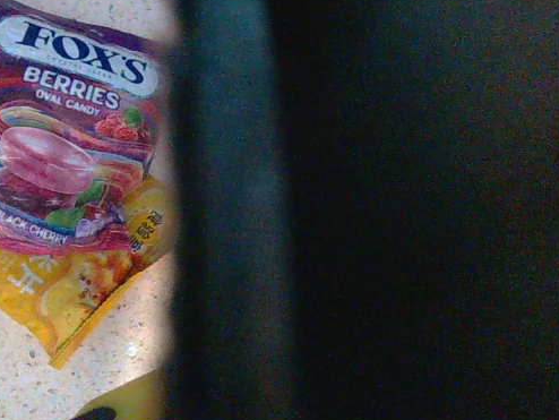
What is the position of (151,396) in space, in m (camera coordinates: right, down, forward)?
(-0.020, 0.029, 0.068)

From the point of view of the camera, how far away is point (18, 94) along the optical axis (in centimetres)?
23.4

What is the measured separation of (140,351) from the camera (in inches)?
12.11

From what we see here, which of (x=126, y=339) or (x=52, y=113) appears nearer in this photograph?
(x=52, y=113)

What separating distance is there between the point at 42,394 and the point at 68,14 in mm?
259

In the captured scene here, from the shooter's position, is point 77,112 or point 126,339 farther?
point 126,339

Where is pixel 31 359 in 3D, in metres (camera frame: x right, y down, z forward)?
(-0.165, 0.100, 0.284)

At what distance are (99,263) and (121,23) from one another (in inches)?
6.62

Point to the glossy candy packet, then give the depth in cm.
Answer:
(53, 155), 24.0 cm

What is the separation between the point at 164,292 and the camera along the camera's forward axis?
0.313 m

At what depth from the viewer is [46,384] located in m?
0.287

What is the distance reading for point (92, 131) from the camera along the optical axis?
253 millimetres

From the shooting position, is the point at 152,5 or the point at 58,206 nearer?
the point at 58,206

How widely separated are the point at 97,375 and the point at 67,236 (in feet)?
0.380

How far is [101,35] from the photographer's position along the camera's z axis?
0.941ft

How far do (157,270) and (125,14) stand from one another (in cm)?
18.3

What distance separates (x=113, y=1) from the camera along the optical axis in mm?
300

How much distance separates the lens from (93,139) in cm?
25.4
